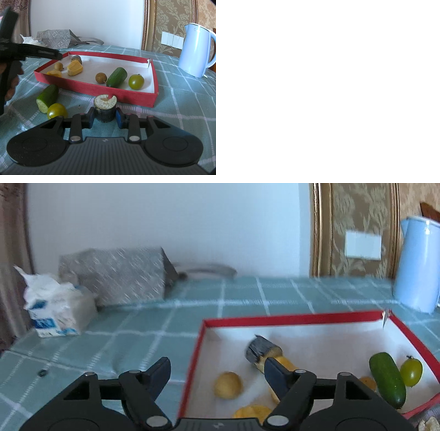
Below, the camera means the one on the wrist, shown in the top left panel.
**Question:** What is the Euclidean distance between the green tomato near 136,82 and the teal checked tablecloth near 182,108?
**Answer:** ~0.126 m

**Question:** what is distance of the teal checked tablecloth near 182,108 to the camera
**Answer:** ~0.172 m

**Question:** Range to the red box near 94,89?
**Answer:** ~0.189 m

